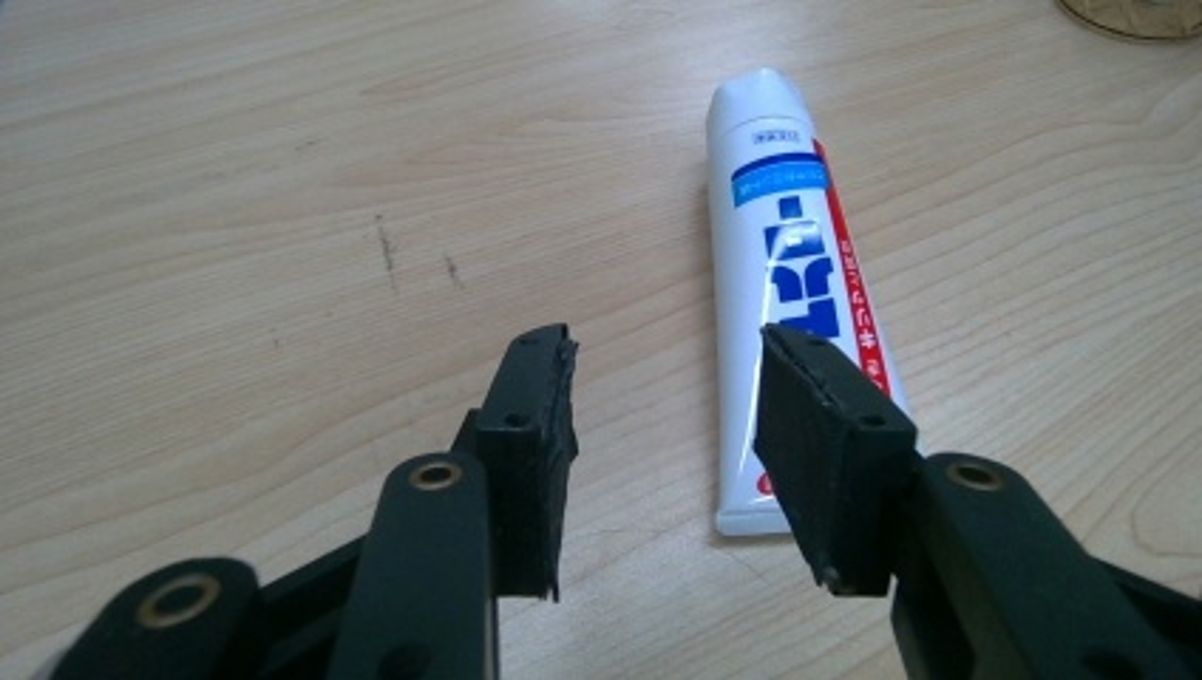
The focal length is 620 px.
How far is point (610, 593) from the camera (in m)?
0.160
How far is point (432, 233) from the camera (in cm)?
23.0
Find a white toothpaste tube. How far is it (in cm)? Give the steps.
Location: (786, 270)
Endpoints: (714, 303), (865, 298)
Size in pixels = sqrt((865 - 714)**2 + (303 - 298)**2) = 151 px
Physical size ~ 4.3 cm
Distance = focal length * physical size / size in pixels = 620 * 4.3 / 151 = 17.7 cm
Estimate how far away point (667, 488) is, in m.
0.175
